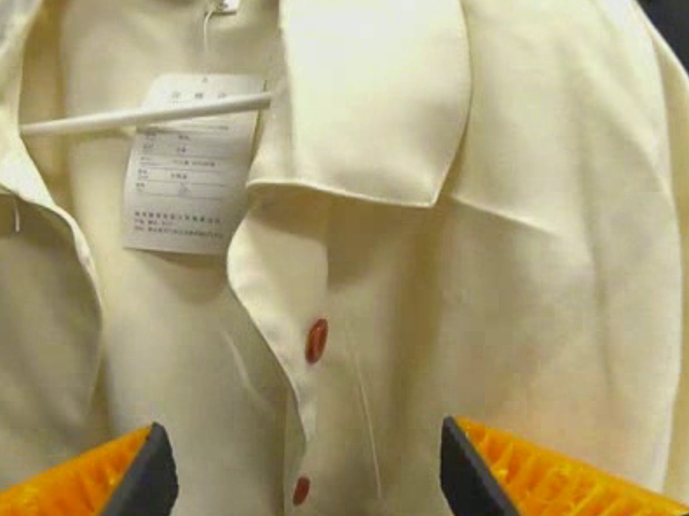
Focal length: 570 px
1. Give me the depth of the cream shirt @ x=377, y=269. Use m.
Approximately 0.203 m
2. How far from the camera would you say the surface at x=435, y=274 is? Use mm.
Approximately 192 mm
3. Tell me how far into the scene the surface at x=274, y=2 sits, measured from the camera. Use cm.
Approximately 24.5 cm
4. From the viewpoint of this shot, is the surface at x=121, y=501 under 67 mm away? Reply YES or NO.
NO
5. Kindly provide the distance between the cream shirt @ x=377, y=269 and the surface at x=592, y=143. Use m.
Approximately 0.090 m
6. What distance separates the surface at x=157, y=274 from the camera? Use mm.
Approximately 239 mm
